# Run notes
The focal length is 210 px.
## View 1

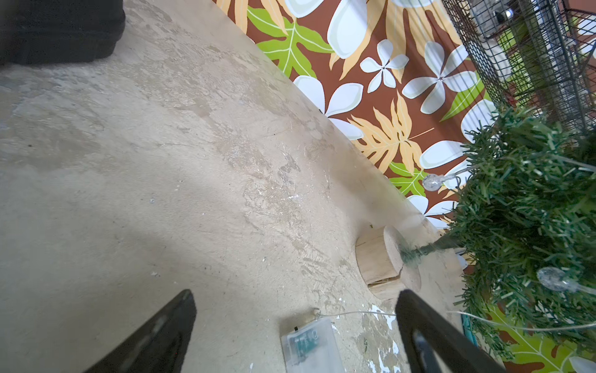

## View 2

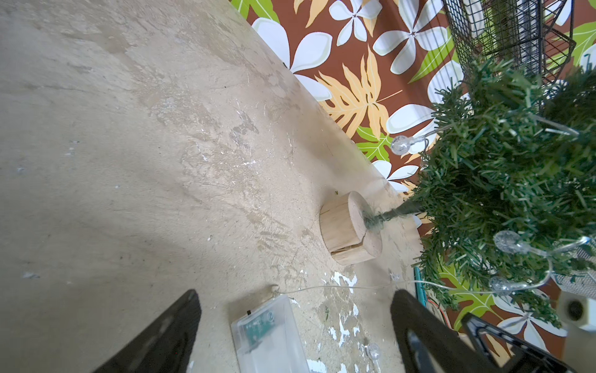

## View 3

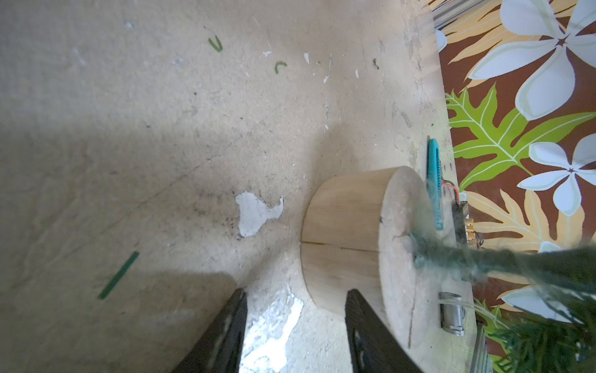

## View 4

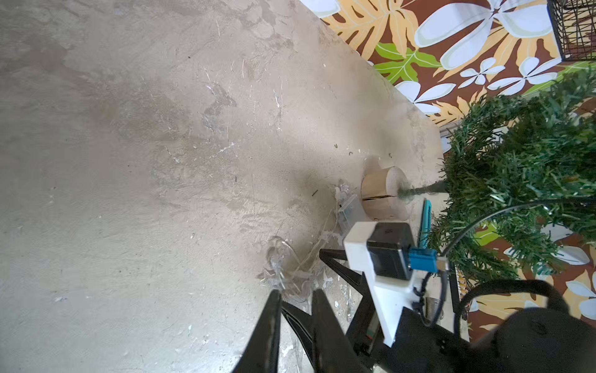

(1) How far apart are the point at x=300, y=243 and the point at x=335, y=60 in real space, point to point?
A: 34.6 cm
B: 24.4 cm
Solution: A
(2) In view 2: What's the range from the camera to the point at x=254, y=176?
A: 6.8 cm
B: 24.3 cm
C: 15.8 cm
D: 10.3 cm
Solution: B
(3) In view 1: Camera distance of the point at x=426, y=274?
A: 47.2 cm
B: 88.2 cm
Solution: A
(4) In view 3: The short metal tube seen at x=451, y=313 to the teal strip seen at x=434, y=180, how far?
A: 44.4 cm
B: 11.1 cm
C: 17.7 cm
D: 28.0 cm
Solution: C
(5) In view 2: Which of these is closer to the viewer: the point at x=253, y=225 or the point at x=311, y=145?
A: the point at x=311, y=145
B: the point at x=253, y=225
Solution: B
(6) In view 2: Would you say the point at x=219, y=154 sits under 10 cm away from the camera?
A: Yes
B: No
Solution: B
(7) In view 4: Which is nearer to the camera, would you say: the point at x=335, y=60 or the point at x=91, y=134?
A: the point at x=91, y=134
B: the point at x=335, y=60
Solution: A
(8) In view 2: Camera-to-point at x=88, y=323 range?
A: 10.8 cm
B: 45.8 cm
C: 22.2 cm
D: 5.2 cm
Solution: A
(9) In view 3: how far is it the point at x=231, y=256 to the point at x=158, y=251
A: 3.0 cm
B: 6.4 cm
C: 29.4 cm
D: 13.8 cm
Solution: A
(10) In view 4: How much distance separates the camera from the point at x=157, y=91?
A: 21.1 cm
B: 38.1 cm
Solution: A
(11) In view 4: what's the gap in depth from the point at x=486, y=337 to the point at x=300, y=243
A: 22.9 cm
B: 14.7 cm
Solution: B
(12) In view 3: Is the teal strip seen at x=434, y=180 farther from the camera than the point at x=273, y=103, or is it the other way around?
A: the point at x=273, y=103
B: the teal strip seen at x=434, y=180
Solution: B
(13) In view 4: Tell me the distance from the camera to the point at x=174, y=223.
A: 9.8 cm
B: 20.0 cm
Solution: B
